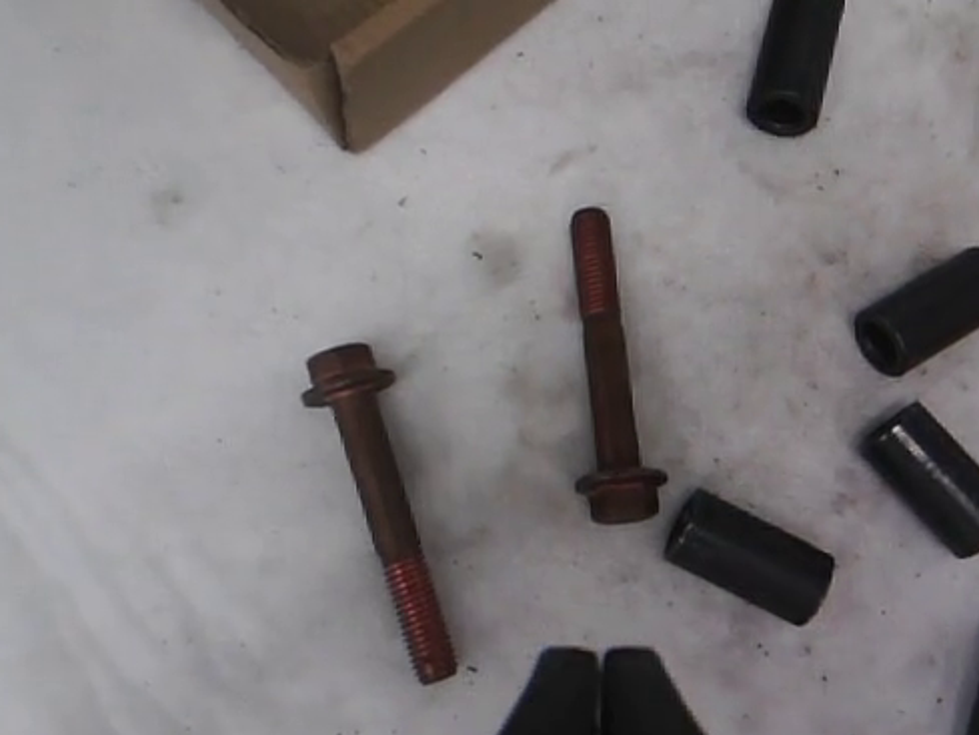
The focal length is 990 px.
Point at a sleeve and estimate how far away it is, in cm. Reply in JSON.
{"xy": [749, 557], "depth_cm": 21.2}
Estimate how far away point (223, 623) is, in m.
0.211
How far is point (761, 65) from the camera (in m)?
0.241
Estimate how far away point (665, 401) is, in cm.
23.2
